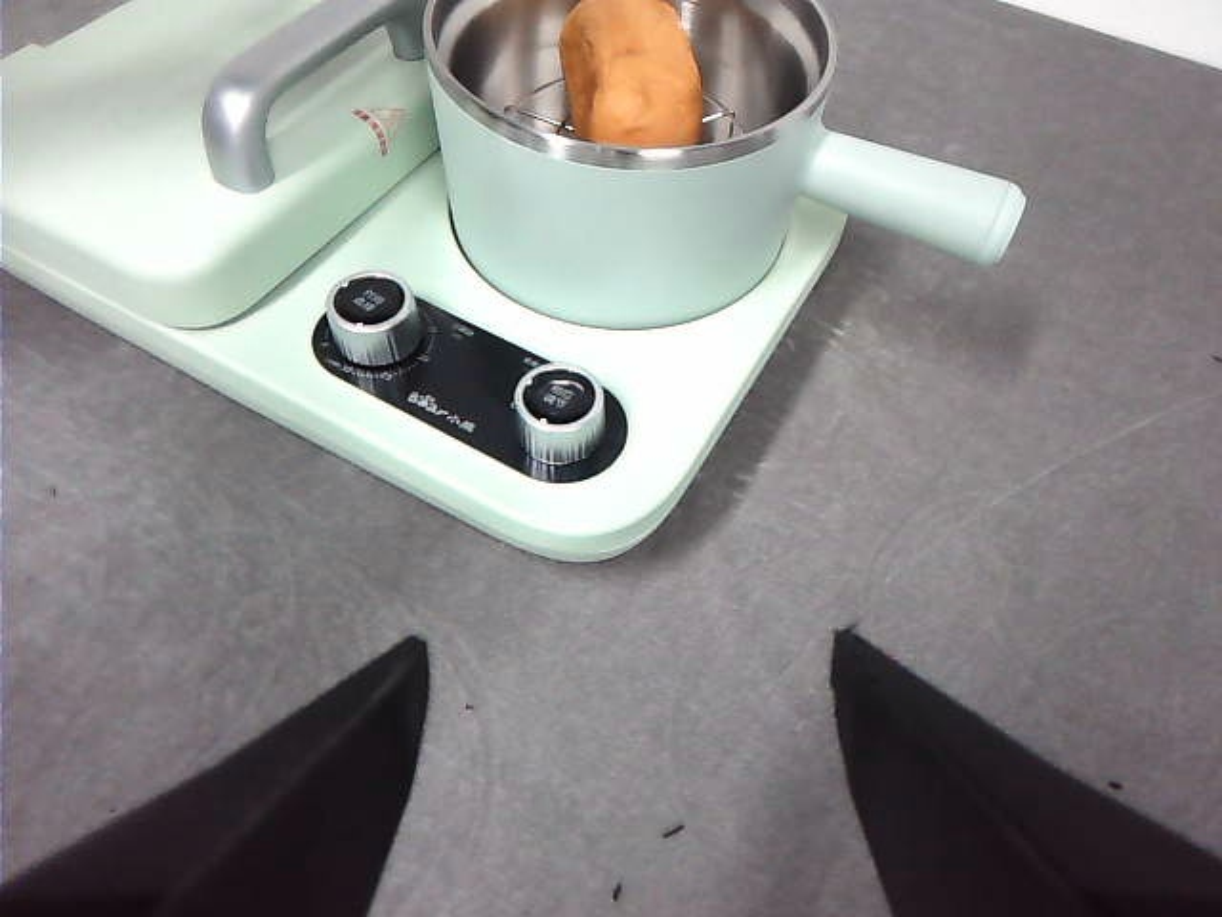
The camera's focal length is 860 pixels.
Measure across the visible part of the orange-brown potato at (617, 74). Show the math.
Actual size ≈ 5.6 cm
Edges: (564, 74), (699, 74)
Size in the image = 699 - 564 = 135 px
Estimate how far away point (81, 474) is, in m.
0.37
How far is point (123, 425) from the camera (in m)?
0.38
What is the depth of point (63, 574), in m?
0.34
